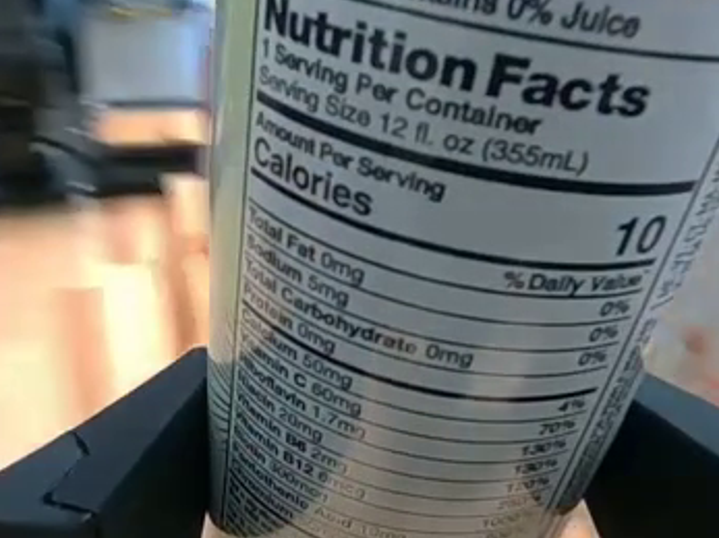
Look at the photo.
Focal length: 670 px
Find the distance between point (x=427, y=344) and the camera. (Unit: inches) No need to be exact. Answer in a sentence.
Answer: Point (x=427, y=344) has a depth from the camera of 3 inches.
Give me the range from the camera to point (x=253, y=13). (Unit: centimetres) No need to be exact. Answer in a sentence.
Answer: The range from the camera to point (x=253, y=13) is 6 centimetres.
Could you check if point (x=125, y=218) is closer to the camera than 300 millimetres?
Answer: nope
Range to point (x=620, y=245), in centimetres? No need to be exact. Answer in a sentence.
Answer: From the lens, point (x=620, y=245) is about 6 centimetres away.
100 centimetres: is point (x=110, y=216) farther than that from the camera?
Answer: nope
